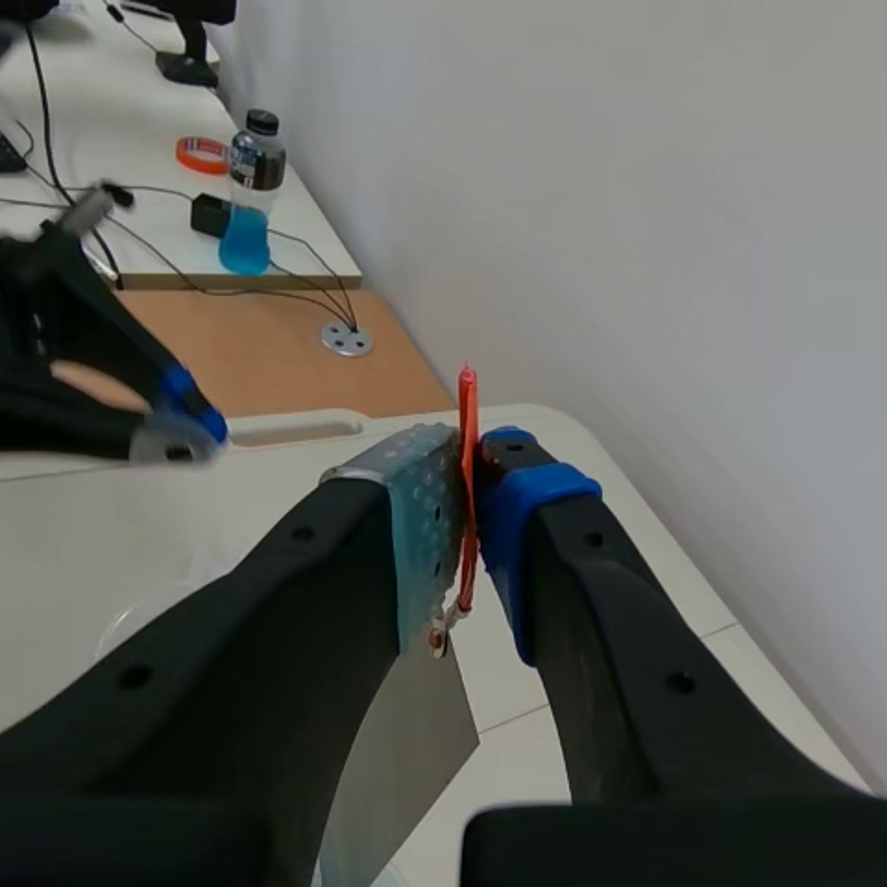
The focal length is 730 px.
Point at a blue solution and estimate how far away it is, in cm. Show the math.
Location: (246, 239)
Endpoints: (244, 207), (244, 274)
Span in the image = 274 - 207 = 67 px
Physical span ~ 9.3 cm
Distance from the camera = focal length * physical span / span in the image = 730 * 9.3 / 67 = 101.3 cm
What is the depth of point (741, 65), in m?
0.607
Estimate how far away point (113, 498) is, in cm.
47.1
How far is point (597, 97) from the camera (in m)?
0.736
